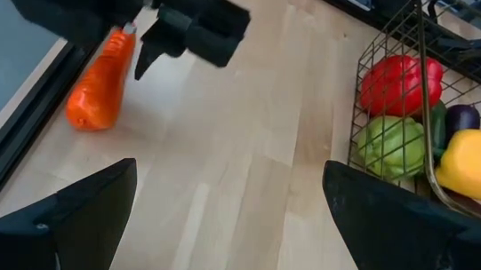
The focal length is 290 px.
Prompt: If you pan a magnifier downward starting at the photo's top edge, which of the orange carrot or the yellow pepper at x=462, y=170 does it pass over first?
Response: The orange carrot.

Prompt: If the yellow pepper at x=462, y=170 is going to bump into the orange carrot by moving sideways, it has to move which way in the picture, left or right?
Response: Left.

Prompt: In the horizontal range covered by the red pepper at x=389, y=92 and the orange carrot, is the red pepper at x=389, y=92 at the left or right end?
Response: Right.

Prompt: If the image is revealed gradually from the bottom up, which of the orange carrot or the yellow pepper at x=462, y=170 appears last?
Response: The orange carrot.

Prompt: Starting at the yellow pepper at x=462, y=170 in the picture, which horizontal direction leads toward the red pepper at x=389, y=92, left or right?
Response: Left.

